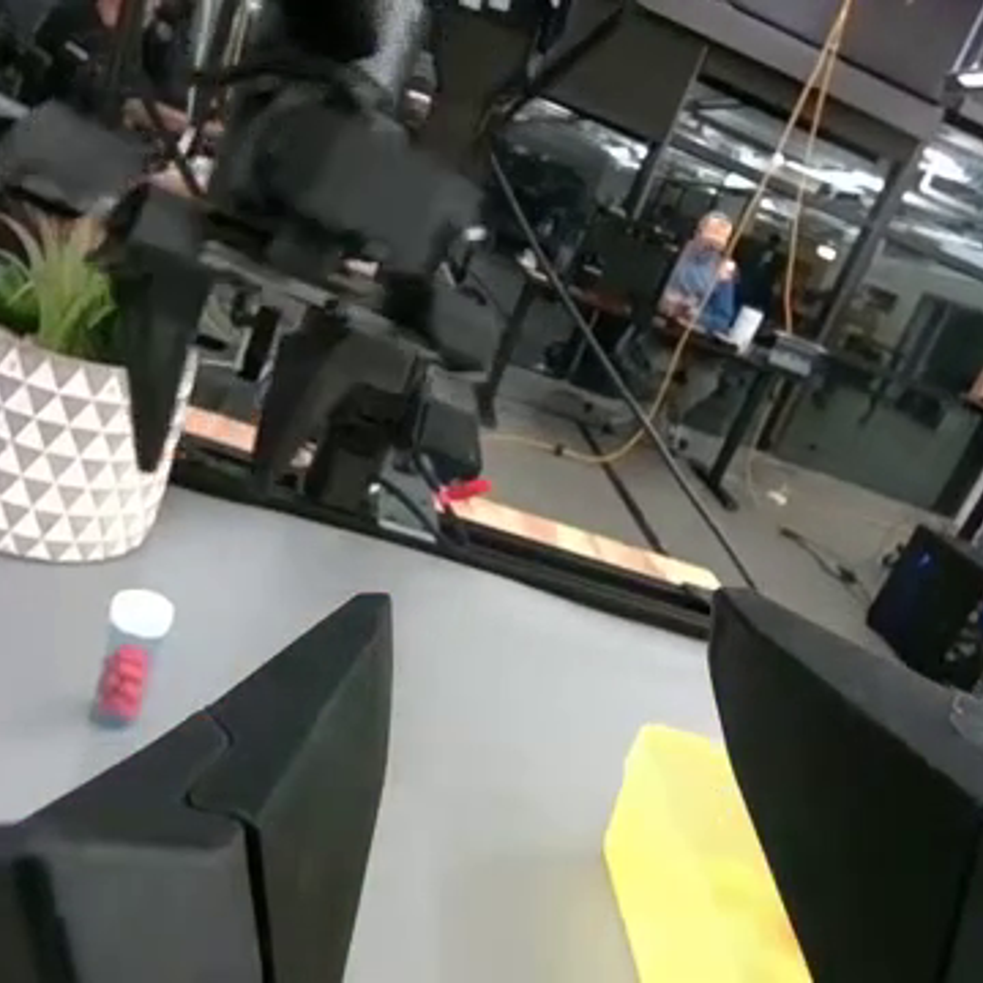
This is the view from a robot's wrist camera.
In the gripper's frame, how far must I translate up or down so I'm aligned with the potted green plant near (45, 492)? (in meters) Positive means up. -0.117
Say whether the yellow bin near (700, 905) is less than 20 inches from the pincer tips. Yes.
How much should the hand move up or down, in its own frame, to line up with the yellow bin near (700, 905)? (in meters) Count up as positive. -0.222
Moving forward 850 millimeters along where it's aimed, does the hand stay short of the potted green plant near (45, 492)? No.
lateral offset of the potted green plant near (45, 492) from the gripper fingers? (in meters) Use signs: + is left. +0.251
